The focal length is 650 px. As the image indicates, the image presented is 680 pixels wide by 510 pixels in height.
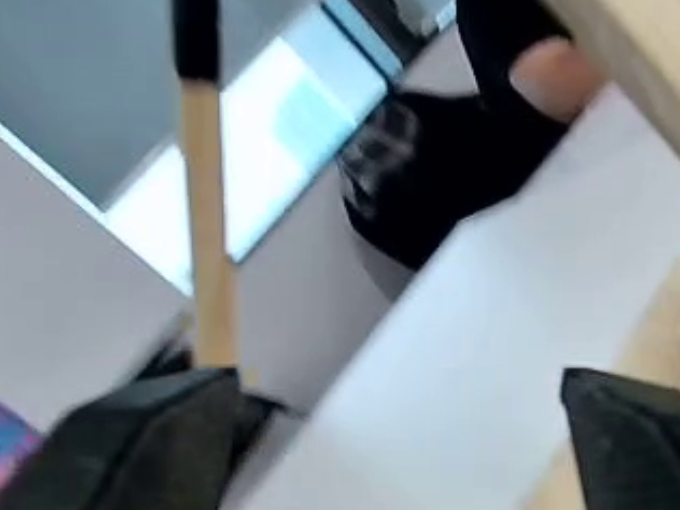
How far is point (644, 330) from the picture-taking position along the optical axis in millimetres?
328

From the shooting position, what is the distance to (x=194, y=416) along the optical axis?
3.21 inches

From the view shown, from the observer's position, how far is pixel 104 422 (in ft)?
0.231

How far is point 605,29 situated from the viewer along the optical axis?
0.183 metres

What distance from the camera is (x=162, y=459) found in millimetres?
71

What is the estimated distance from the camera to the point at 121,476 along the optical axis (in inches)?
2.47
